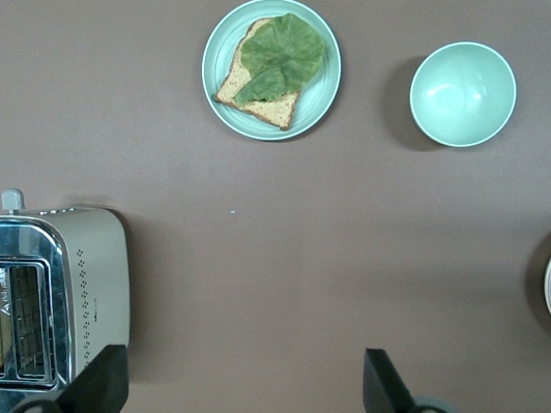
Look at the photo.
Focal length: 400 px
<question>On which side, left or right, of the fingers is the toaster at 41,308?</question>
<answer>left</answer>
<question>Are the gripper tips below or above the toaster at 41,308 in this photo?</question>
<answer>below</answer>
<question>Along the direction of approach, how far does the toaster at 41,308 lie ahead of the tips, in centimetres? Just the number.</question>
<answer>30.5</answer>
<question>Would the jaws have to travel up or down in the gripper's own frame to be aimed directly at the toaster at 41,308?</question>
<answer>down</answer>
